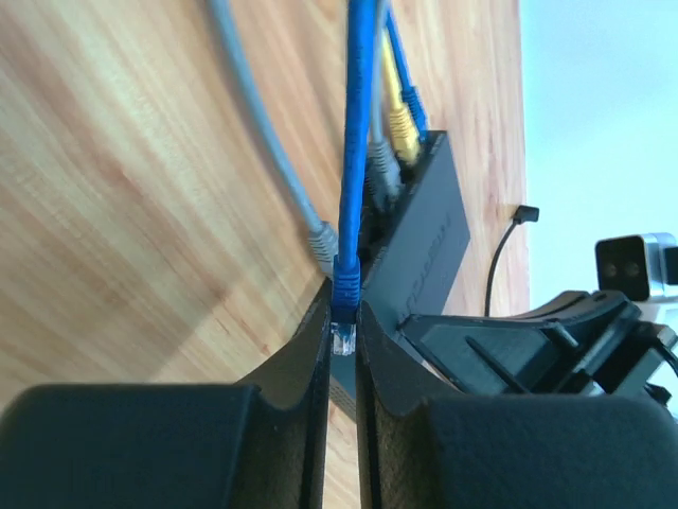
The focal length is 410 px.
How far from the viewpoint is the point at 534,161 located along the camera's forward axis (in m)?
0.560

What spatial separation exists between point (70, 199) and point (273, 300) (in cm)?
8.8

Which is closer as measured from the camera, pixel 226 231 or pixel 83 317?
pixel 83 317

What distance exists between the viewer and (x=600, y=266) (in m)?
0.272

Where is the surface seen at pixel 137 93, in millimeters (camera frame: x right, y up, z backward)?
(-59, 46, -116)

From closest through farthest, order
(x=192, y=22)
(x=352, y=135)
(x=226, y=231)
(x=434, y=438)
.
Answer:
(x=434, y=438) → (x=352, y=135) → (x=192, y=22) → (x=226, y=231)

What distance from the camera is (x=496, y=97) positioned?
0.401 metres

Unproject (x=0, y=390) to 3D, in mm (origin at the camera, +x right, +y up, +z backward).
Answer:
(-84, -32, -99)

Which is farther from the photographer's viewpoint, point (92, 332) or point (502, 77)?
point (502, 77)

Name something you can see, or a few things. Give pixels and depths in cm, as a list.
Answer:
- blue plug [344,308]: 13.8 cm

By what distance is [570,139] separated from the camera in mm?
515

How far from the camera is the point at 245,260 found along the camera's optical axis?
0.524 feet

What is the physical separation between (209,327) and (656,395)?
0.768ft

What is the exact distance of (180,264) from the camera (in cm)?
13.6

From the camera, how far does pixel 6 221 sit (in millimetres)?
95

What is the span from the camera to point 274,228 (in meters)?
0.171

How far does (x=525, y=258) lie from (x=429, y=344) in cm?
50.7

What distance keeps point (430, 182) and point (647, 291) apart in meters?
0.144
